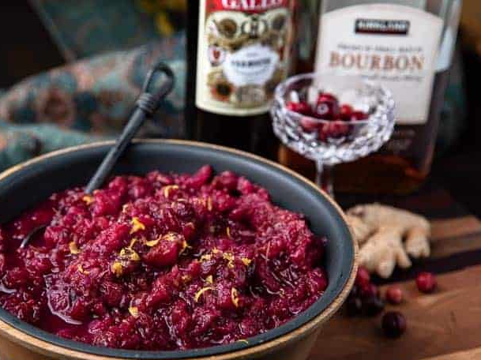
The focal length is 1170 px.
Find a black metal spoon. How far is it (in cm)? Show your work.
Position in the image: (129, 130)
Endpoints: (23, 247), (171, 70)
Size in pixels = √((171 − 23)² + (247 − 70)²) = 231 px
Physical size ≈ 14.6 cm
Distance = focal length × physical size ÷ size in pixels = 1170 × 14.6 ÷ 231 = 73.9 cm
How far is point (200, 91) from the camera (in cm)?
82.2
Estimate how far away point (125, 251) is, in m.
0.639
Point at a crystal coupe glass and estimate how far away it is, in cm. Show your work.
Position in the image: (334, 129)
Endpoints: (272, 118), (394, 121)
Size in pixels = √((394 − 272)² + (121 − 118)²) = 122 px
Physical size ≈ 8.3 cm
Distance = focal length × physical size ÷ size in pixels = 1170 × 8.3 ÷ 122 = 79.6 cm
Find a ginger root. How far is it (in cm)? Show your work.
Position in the image: (388, 237)
Endpoints: (347, 219), (430, 251)
Size in pixels = √((430 − 347)² + (251 − 219)²) = 89 px
Physical size ≈ 6.0 cm
Distance = focal length × physical size ÷ size in pixels = 1170 × 6.0 ÷ 89 = 78.9 cm
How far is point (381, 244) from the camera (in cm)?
77.8
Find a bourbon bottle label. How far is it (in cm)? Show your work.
Position in the image: (385, 51)
Endpoints: (323, 15), (432, 80)
Size in pixels = √((432 − 323)² + (80 − 15)²) = 127 px
Physical size ≈ 8.9 cm
Distance = focal length × physical size ÷ size in pixels = 1170 × 8.9 ÷ 127 = 82.0 cm
